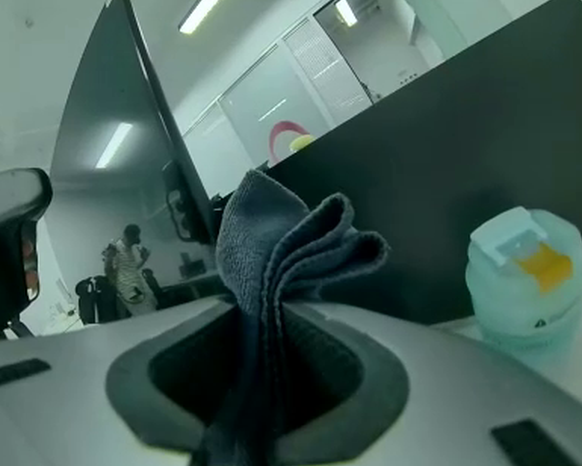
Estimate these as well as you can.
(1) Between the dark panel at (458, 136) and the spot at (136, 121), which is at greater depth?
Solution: The dark panel at (458, 136)
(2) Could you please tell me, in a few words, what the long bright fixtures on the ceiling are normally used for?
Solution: Lighting the room
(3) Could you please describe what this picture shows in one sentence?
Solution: A gripper holds a folded dark grey cloth in an indoor room, with a dark partition, a large dark screen and a pale teal container nearby.
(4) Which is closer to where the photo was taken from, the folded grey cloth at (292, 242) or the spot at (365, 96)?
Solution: The folded grey cloth at (292, 242)
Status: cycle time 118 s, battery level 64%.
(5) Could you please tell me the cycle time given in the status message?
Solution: The cycle time is 118 s.
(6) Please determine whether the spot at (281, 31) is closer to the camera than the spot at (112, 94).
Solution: No
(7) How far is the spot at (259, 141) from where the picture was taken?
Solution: 278.2cm
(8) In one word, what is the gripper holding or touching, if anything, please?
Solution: Cloth
